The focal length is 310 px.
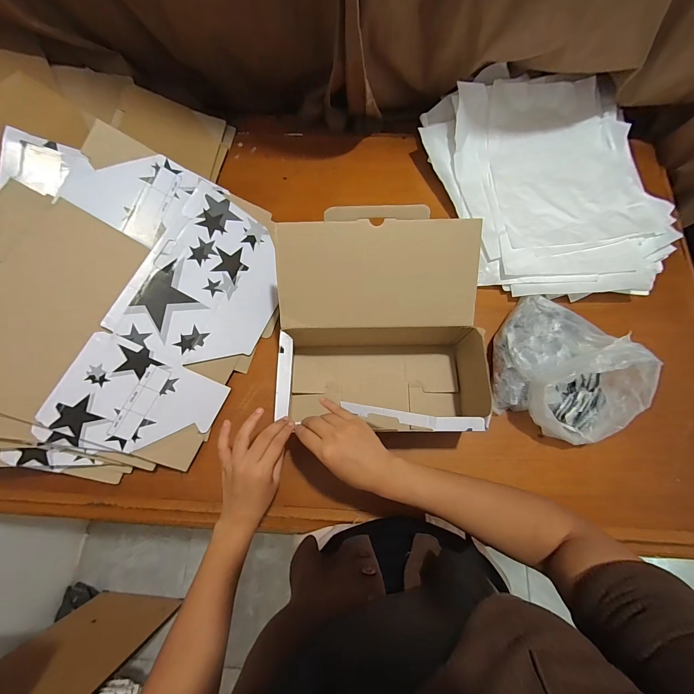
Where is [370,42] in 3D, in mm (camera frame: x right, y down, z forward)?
(38, -506, 519)

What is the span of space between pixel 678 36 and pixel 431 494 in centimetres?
80.6

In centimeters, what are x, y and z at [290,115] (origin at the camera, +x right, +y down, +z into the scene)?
(-14.0, -57.3, 77.3)

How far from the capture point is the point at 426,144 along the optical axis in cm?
60.9

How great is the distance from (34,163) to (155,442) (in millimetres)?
426

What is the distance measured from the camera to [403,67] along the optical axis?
1.944ft

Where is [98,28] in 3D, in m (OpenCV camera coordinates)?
(-0.442, -0.568, 0.557)

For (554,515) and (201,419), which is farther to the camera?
(201,419)

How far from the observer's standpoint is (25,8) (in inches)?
20.99

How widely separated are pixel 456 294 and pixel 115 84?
750mm

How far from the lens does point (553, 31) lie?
47.0cm

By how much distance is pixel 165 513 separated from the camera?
0.490 meters

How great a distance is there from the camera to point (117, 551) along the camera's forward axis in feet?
3.611

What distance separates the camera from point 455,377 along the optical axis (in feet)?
1.707

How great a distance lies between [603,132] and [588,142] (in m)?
0.034

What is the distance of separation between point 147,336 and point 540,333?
585mm

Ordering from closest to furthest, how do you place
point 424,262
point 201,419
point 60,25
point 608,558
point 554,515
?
1. point 608,558
2. point 554,515
3. point 424,262
4. point 201,419
5. point 60,25

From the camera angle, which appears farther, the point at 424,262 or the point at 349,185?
the point at 349,185

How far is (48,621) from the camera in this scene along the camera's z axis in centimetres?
99.4

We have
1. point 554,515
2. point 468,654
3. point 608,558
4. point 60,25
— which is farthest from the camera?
point 60,25

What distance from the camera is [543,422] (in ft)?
1.491

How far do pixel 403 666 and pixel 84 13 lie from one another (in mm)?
958

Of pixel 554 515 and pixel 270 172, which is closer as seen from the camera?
pixel 554 515
